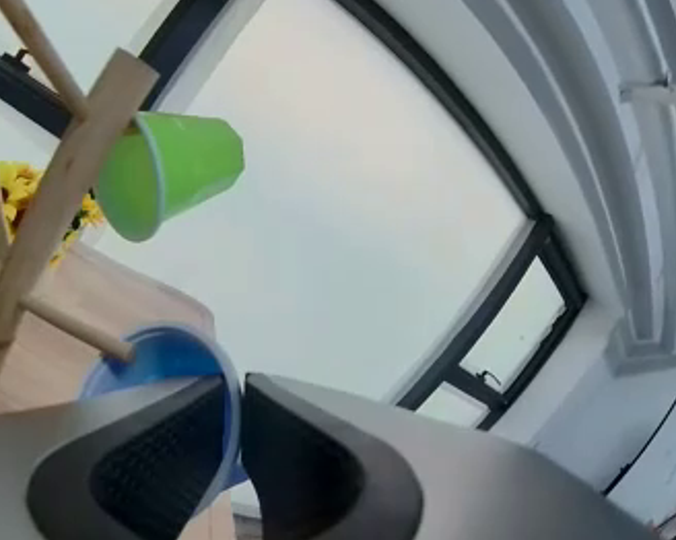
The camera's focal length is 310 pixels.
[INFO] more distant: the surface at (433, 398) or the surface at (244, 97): the surface at (433, 398)
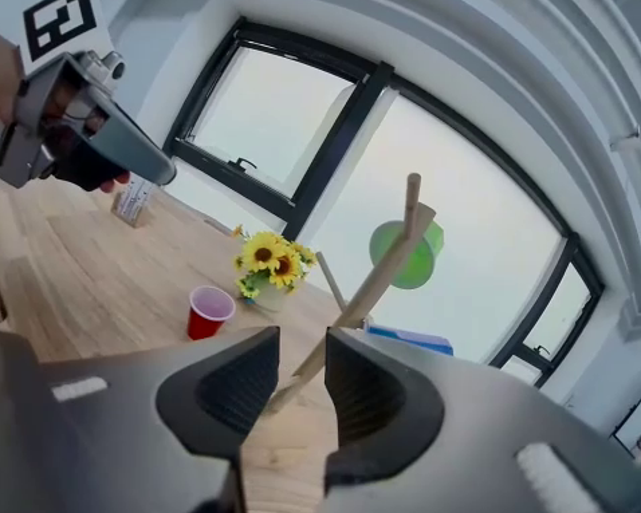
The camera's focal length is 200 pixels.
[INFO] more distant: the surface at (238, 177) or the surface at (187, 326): the surface at (238, 177)
